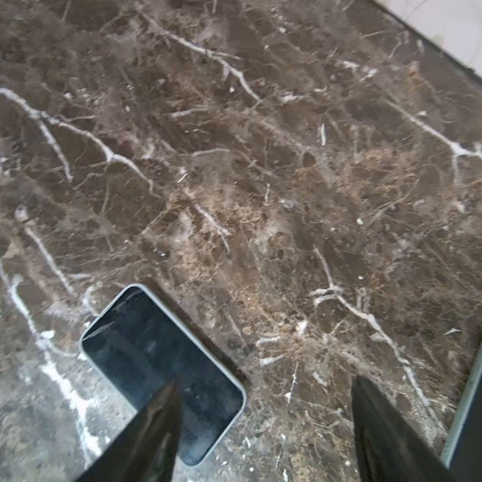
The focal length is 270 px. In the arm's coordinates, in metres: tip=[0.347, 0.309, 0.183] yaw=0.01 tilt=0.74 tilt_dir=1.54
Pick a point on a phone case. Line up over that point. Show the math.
Phone case: pixel (136, 285)
Where the gripper would land: (256, 346)
Gap right in the picture ≈ -0.113 m
Gap up in the picture ≈ 0.052 m
Picture right, in the arm's axes = (cos(yaw), sin(yaw)) = (cos(0.01), sin(0.01)) = (1.000, 0.010)
Picture up, in the arm's axes = (-sin(yaw), cos(yaw)) = (-0.010, 1.000)
Move = gap right × picture right + gap up × picture up = -0.113 × (1.000, 0.010) + 0.052 × (-0.010, 1.000) = (-0.114, 0.051) m
Goal = tip + move = (0.347, 0.309) + (-0.114, 0.051) = (0.233, 0.360) m
Distance to move = √((-0.114)² + 0.051²) = 0.125 m
Lined up to begin with (within 0.02 m)? 0.125 ≥ 0.02, so no
